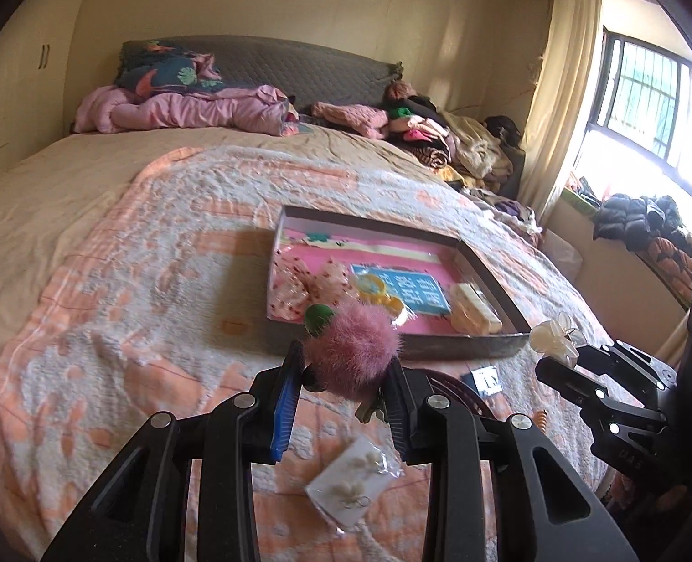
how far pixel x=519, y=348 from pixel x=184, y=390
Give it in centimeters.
34.7 cm
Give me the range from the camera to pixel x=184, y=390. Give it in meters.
0.161 m
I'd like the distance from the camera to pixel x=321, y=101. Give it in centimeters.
167.7 cm
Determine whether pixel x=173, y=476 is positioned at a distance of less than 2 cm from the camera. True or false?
false
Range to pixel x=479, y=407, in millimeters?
199 mm
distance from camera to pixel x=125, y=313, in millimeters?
206 mm
